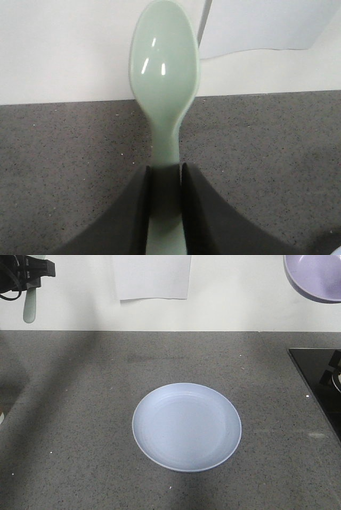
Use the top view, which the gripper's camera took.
The segment joining the spoon at 166,69 and pixel 206,99 has a length of 39 centimetres.
The distance between the lens and pixel 95,64 is 43 centimetres.
Along the camera's viewing axis, the spoon at 166,69 is 14 centimetres out.
